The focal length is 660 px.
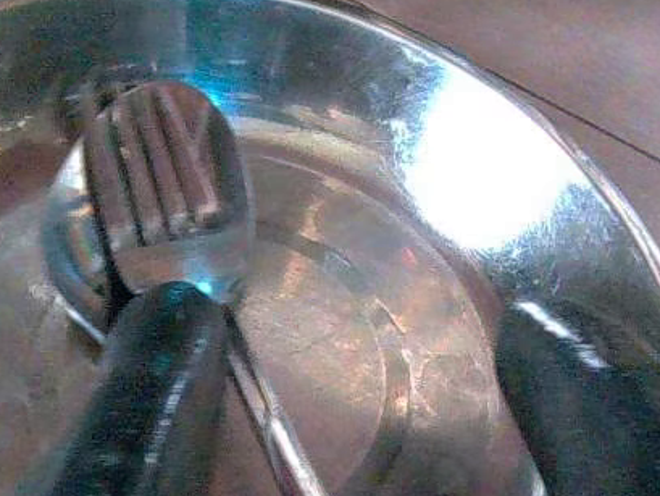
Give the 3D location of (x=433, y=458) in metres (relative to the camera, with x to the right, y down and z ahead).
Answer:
(0.020, 0.041, 0.124)

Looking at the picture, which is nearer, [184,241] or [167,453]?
[167,453]

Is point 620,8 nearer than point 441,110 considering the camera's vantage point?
No

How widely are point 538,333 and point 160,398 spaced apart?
54 millimetres

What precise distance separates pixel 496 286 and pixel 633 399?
0.089 meters

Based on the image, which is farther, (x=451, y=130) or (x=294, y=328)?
(x=451, y=130)

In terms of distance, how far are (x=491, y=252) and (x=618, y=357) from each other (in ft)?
0.282

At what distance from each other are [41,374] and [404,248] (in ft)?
0.274

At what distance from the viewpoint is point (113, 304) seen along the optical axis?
12.8cm

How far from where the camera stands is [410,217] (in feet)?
0.551

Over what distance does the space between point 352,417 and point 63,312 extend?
0.061 meters

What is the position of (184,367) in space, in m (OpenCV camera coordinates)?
(-0.018, 0.015, 0.079)

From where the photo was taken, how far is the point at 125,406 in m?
0.069

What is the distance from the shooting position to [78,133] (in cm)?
14.0

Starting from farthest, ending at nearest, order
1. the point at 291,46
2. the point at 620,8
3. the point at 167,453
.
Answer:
the point at 620,8
the point at 291,46
the point at 167,453

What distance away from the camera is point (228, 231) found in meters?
0.132

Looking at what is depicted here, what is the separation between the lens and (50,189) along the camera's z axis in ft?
0.444

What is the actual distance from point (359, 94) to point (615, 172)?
0.090 m

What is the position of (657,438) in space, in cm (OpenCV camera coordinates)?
(3.5, 2.0, 6.7)

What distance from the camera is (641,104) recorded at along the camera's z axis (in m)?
0.225

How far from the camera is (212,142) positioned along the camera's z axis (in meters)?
0.137

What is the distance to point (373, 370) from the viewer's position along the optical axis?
0.134m

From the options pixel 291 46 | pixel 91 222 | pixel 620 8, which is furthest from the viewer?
pixel 620 8
